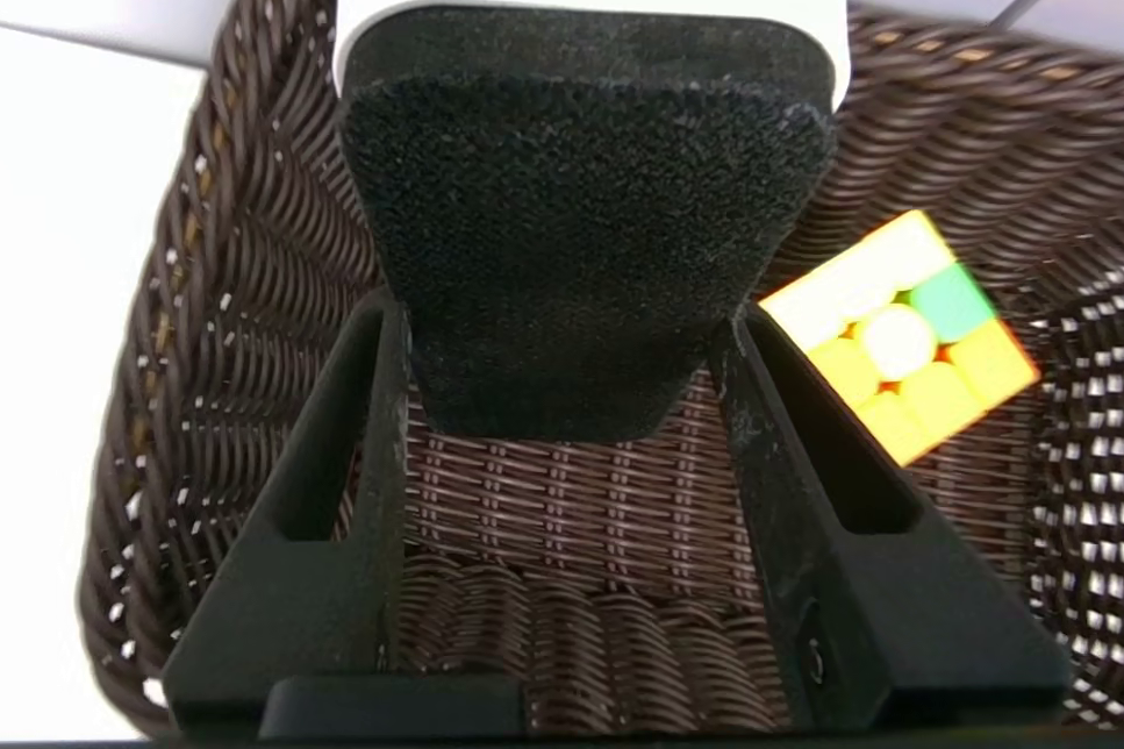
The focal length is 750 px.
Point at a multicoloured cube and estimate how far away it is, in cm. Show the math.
Location: (888, 316)
Edge pixels: (840, 253), (963, 427)
Apparent size = sqrt((963 - 840)^2 + (427 - 253)^2) = 213 px
Real size: about 5.7 cm
Distance = focal length * real size / apparent size = 750 * 5.7 / 213 = 20.1 cm
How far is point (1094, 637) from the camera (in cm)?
22.5
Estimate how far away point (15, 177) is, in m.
0.29
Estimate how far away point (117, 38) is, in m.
0.29
